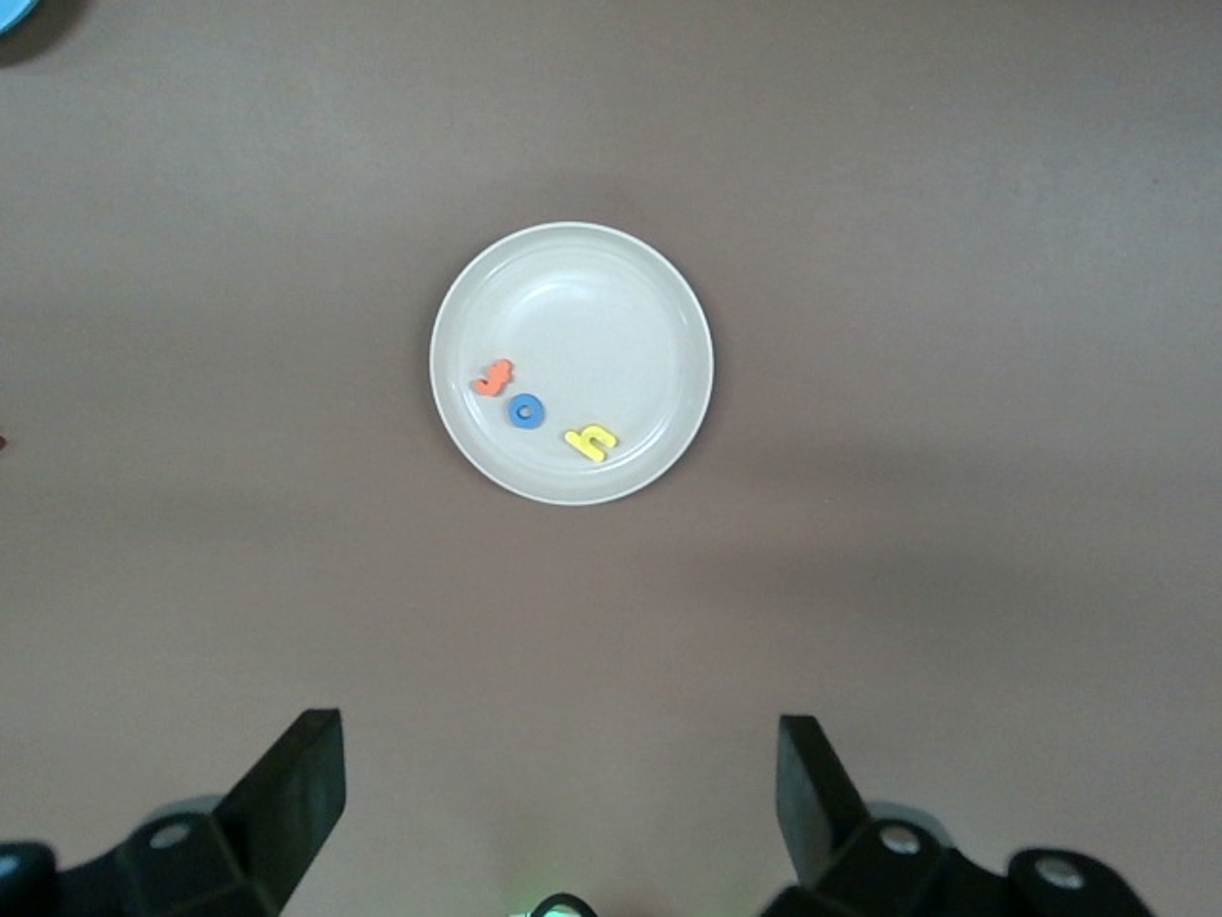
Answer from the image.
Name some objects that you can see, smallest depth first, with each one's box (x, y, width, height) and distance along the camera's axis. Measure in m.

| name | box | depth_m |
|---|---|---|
| orange letter | [472, 359, 42, 38] | 0.535 |
| white plate | [430, 224, 284, 280] | 0.537 |
| blue round object | [508, 394, 38, 36] | 0.544 |
| yellow letter | [565, 424, 54, 38] | 0.548 |

